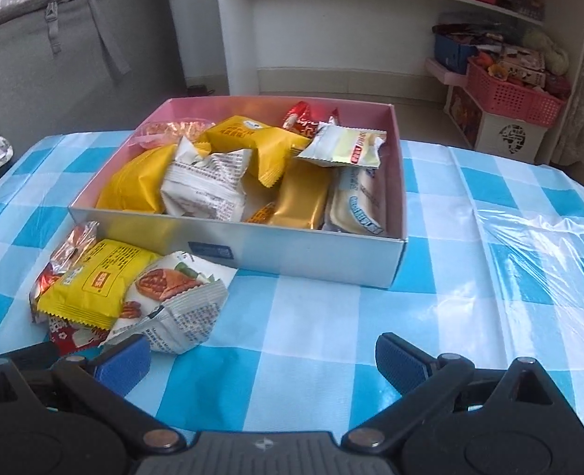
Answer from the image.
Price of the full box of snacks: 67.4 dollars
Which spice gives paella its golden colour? Saffron
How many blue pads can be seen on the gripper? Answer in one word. Two
How far does the camera sit from the yellow packet located at (97, 281) in m? Tell me briefly. About 0.191 m from the camera.
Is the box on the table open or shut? Open at the top
Compute the depth of the white pecan packet located at (171, 297) in camera coordinates. (in m) Answer in a sentence. That's 0.177 m.
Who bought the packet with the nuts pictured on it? I can't tell from the photo who bought it.
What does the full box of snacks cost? 67.4 dollars
Distance of the blue-and-white checked plastic cloth located at (475, 274) from the lens in m? Answer in a sentence. Its depth is about 0.236 m.
